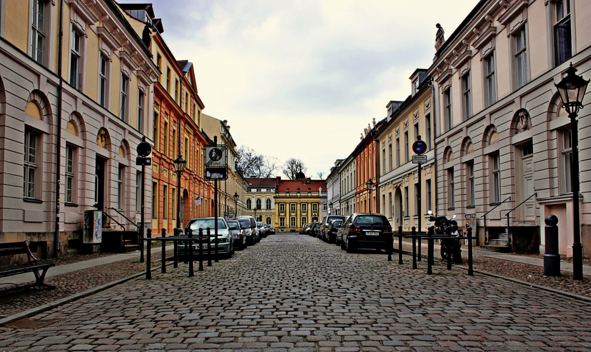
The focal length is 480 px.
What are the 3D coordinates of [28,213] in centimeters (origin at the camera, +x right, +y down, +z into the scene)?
(-749, 105, 1338)

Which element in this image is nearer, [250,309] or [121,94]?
[250,309]

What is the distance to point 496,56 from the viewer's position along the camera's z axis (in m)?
18.6

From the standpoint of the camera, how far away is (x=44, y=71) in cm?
1416

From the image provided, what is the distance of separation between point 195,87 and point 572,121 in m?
34.7

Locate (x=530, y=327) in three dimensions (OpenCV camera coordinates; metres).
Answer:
(2.64, 1.70, 5.36)

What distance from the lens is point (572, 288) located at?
7.97 m

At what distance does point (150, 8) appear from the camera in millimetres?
27453

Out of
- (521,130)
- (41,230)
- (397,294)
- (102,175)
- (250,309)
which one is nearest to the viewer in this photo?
(250,309)

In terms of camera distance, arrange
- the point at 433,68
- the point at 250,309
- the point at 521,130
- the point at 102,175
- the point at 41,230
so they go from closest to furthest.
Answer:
the point at 250,309, the point at 41,230, the point at 521,130, the point at 102,175, the point at 433,68

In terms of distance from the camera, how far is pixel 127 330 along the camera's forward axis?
5.32 metres

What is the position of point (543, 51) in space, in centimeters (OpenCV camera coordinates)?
(787, -396, 1514)

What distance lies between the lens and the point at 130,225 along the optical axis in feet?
72.6

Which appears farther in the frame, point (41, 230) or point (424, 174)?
point (424, 174)

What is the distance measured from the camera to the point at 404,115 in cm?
3306

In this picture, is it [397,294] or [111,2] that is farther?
[111,2]

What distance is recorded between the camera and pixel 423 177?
92.7 feet

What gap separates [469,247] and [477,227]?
10310 millimetres

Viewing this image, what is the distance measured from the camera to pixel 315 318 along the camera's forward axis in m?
5.84

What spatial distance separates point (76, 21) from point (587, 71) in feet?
53.0

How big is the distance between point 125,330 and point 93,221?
12.7 meters

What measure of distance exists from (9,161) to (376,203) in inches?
1324

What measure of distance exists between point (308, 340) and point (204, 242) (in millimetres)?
8719
